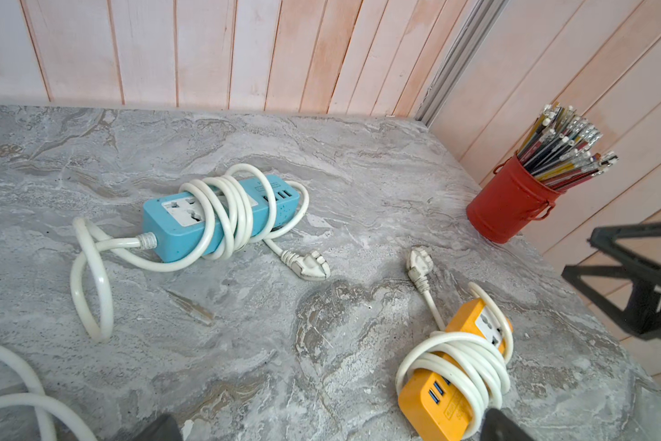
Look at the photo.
Query: Tool tip moves 7 centimetres along its heading. Still short of the blue power strip afterwards? Return a boolean.
Result: True
Query: Please report the left/right offset of the blue power strip from the gripper. Use centimetres. Use signs: + is right.
Result: -12.8
